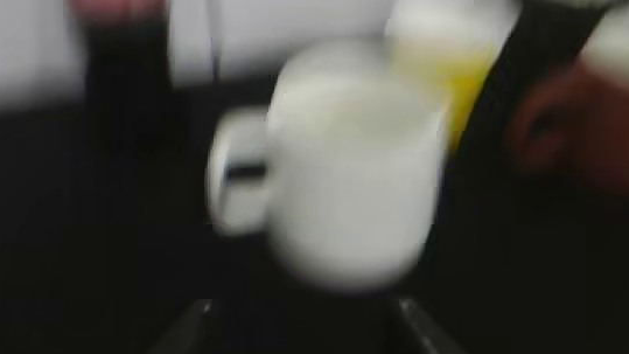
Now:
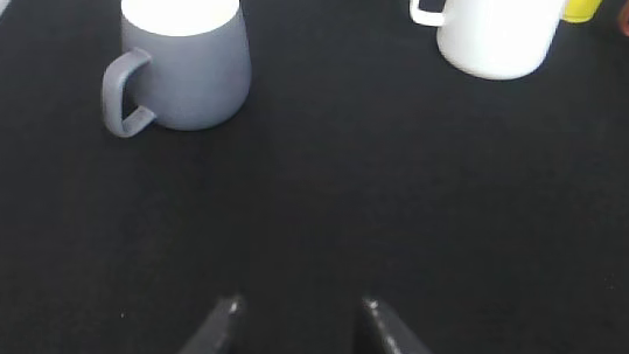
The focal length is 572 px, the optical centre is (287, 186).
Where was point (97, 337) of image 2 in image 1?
out of view
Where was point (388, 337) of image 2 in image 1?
on the gripper
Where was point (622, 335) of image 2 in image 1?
out of view
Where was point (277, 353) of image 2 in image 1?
out of view
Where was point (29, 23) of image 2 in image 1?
out of view
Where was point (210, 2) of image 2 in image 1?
out of view
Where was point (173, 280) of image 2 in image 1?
out of view
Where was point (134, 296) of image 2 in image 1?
out of view
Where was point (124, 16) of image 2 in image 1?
out of view
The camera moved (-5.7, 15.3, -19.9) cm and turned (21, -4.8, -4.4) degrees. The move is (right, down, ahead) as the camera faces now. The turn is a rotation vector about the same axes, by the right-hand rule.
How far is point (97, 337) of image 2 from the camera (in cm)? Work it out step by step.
Same point in image 1: out of view, so can't triangulate
Depth by eye ≈ 29.0 cm
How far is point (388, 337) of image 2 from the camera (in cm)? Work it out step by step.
Same point in image 1: it moves with the camera, so can't triangulate
Depth by eye ≈ 9.9 cm
